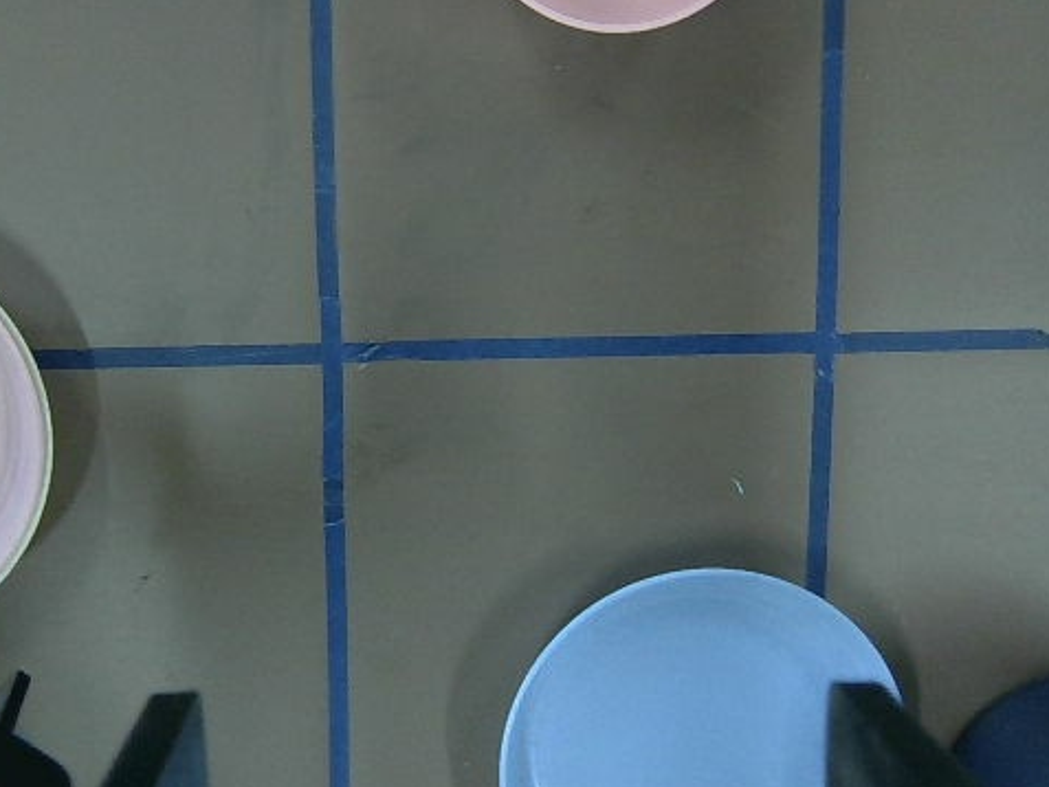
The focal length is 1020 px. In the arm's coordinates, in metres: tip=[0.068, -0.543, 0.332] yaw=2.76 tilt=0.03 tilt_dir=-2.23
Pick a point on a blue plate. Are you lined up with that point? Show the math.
Blue plate: pixel (665, 726)
Going straight down, the gripper lands at: (455, 418)
Gap right in the picture ≈ 0.104 m
Gap up in the picture ≈ -0.159 m
Picture right, in the arm's axes = (cos(yaw), sin(yaw)) = (cos(2.76), sin(2.76)) = (-0.928, 0.372)
Picture up, in the arm's axes = (-sin(yaw), cos(yaw)) = (-0.372, -0.928)
Move = gap right · picture right + gap up · picture up = 0.104 · (-0.928, 0.372) + (-0.159) · (-0.372, -0.928) = (-0.037, 0.186) m
Target = tip + move = (0.068, -0.543) + (-0.037, 0.186) = (0.031, -0.357) m
Distance to move = √((-0.037)² + 0.186²) = 0.190 m
Lined up (within 0.02 m)? 0.190 ≥ 0.02, so no
